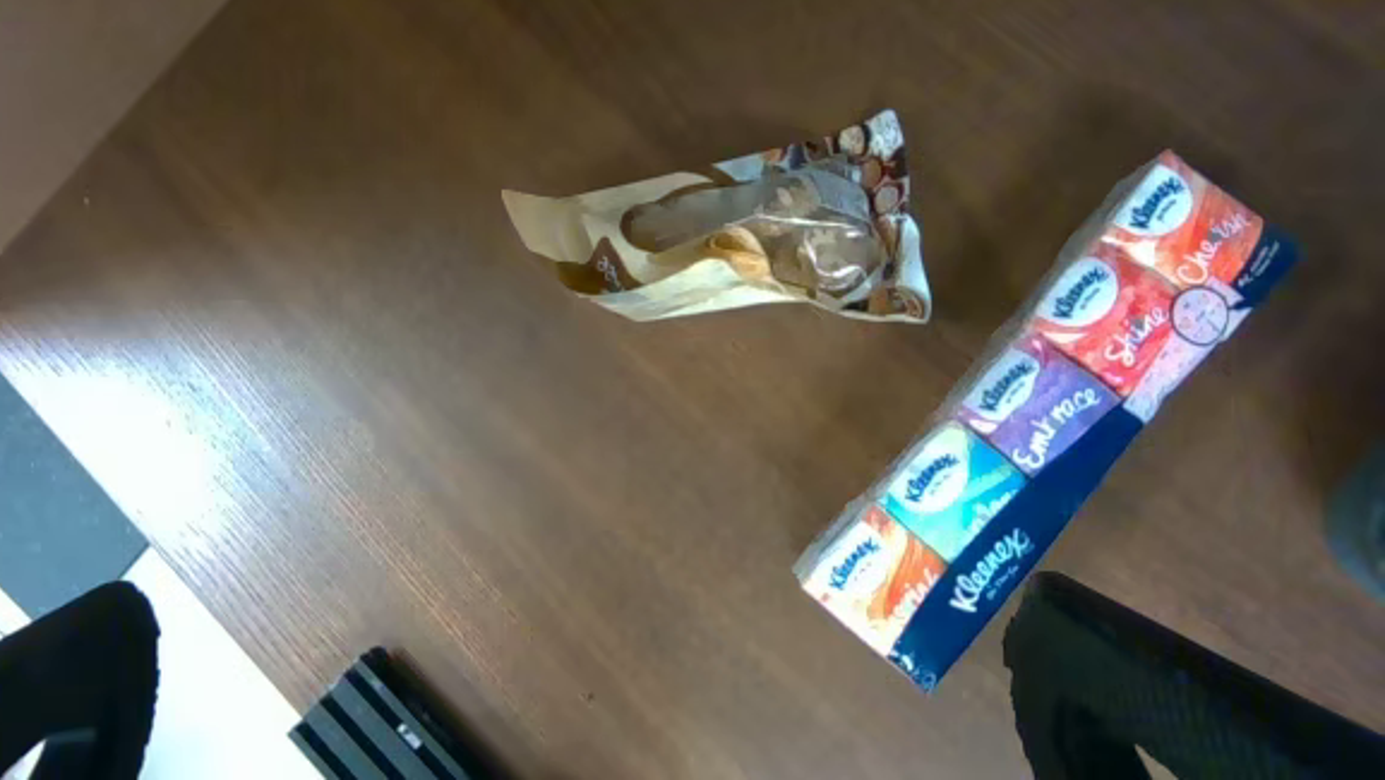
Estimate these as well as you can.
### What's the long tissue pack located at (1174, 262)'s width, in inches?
About 2.8in across.

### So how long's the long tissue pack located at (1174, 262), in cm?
Probably 26.1cm.

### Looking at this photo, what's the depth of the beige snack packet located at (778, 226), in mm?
It's 386mm away.

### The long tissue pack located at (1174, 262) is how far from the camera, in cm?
Approximately 35.1cm.

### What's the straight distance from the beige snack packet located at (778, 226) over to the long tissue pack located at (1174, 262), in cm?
They're about 17.9cm apart.

